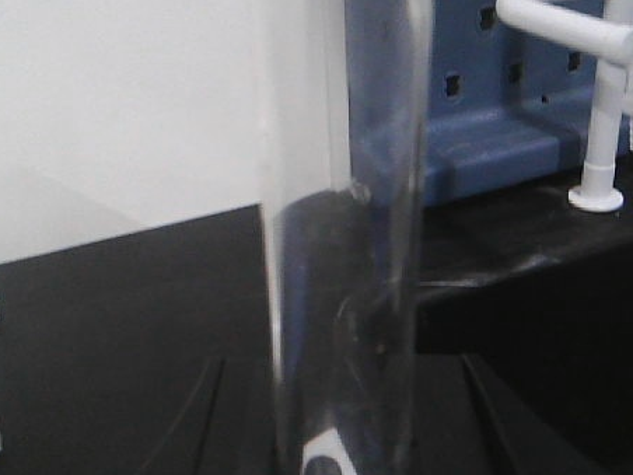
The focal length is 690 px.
farthest of pixel (289,209) and pixel (52,222):
pixel (52,222)
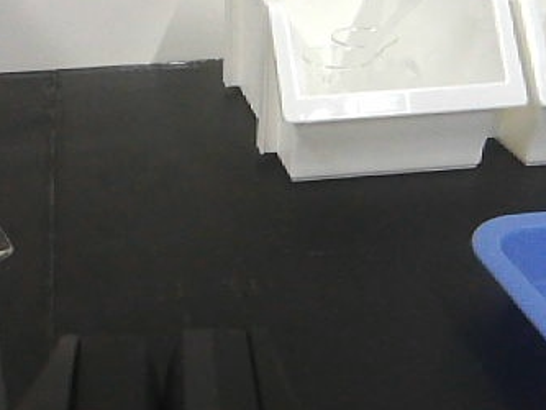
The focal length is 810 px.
farthest of pixel (251,69) and pixel (54,264):
pixel (251,69)
